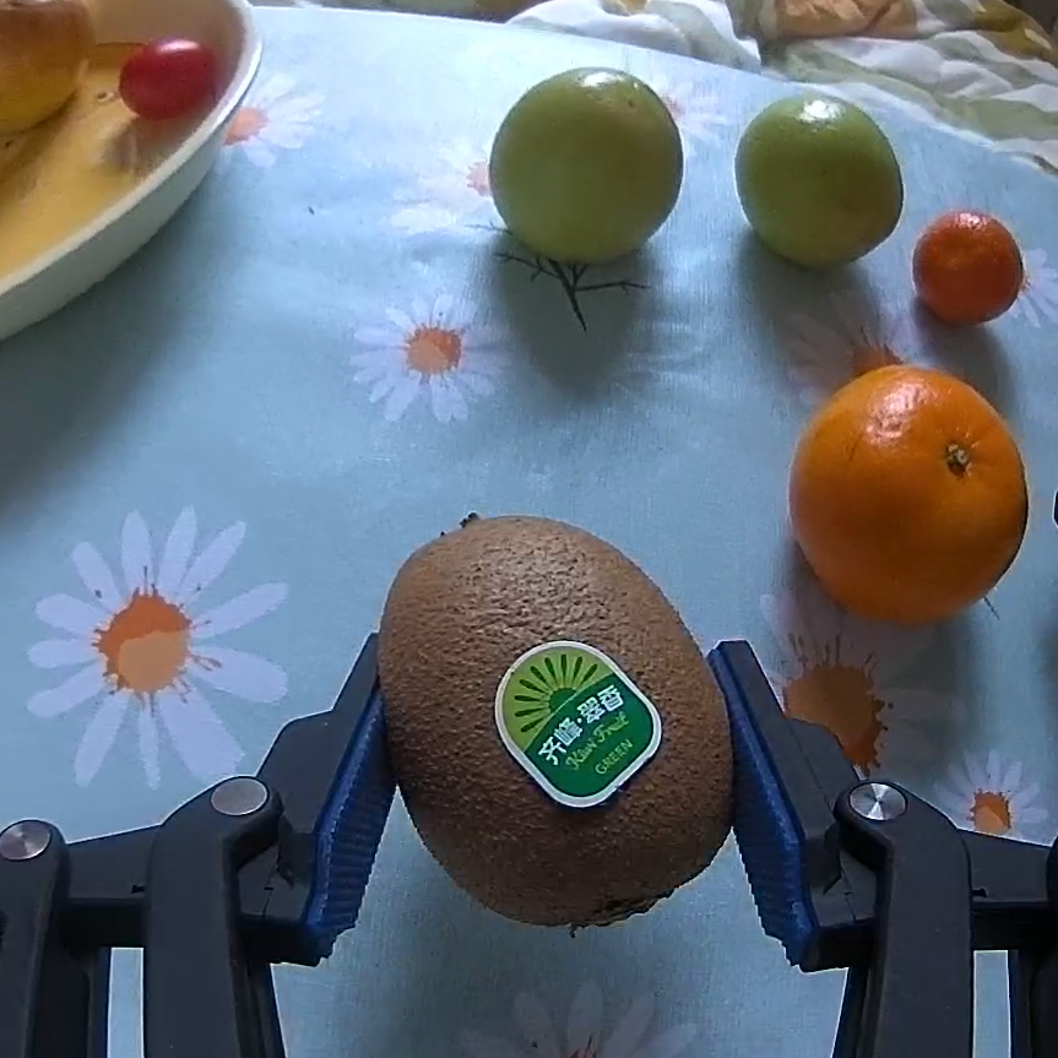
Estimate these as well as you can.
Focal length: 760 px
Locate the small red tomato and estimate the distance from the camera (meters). x=169, y=79, 0.203 meters
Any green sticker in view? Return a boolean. True
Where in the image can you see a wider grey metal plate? I don't see any wider grey metal plate in this image.
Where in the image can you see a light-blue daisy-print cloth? x=102, y=475
